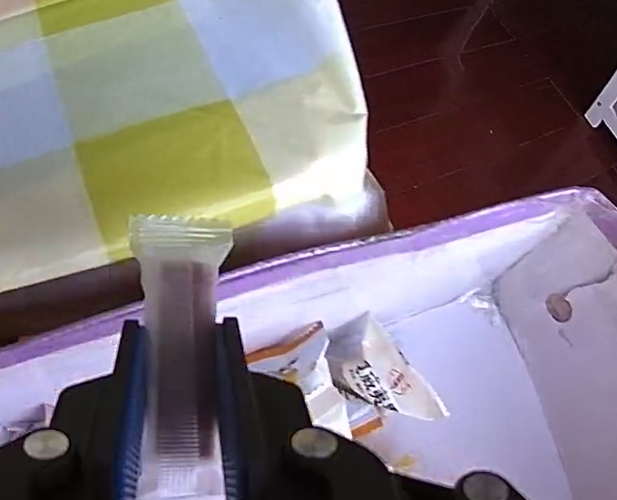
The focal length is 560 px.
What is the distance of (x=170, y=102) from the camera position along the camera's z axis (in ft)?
0.60

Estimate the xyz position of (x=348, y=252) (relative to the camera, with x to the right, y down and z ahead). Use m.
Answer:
(0.014, 0.001, 0.198)

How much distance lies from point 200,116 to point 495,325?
22.1cm

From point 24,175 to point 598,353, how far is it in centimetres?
27.4

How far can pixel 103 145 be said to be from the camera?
0.561ft

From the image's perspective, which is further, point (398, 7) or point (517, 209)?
point (398, 7)

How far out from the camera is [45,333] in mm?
178

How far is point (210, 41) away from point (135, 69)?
0.03 m

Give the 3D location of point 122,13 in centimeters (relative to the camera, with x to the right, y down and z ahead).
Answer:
(-7.0, -9.3, 19.7)

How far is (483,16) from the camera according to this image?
1.17 metres

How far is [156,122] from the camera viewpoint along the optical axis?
178 mm

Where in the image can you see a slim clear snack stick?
(180, 330)

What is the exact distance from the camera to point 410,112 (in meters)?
1.00

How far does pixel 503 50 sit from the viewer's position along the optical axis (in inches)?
44.42

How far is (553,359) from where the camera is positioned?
0.959 ft

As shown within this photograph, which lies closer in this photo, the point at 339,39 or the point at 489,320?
the point at 339,39

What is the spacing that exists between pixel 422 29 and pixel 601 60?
49.4cm

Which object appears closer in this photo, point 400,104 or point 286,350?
point 286,350
